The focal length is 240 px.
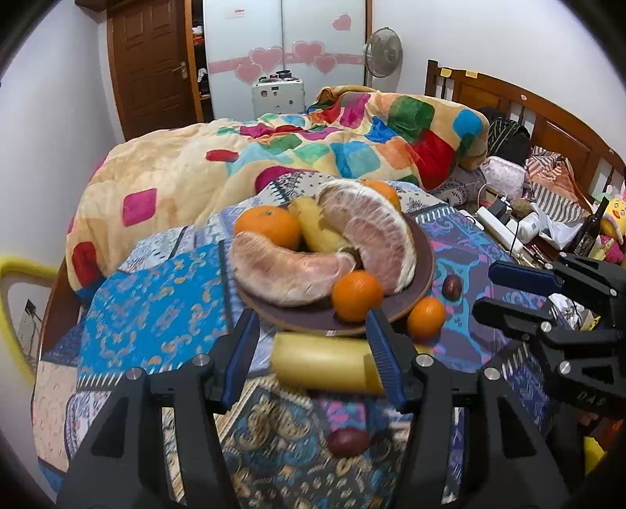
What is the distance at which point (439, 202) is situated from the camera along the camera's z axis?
30.9 cm

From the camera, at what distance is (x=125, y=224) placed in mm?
390

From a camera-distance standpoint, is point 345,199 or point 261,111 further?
point 261,111

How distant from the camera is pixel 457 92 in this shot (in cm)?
104.8

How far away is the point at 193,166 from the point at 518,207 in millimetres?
995

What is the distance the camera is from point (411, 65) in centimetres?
129.4

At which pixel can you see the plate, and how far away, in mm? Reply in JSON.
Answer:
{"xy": [424, 270], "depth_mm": 199}

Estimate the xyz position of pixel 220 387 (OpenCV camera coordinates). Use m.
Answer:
(-0.031, 0.044, 0.065)

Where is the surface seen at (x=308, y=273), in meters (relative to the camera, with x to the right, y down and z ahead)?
(-0.004, 0.016, 0.185)

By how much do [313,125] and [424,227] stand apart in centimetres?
80.0

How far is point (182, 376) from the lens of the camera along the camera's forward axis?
2.50 inches

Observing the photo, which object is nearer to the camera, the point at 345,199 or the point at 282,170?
the point at 345,199

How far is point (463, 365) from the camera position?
147 mm

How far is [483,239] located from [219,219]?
0.407 meters

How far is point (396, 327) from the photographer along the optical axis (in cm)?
17.9

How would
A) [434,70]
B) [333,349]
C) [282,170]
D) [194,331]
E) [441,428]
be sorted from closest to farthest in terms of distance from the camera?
1. [441,428]
2. [333,349]
3. [194,331]
4. [282,170]
5. [434,70]

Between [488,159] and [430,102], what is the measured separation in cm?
41.6

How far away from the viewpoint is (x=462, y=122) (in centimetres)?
48.2
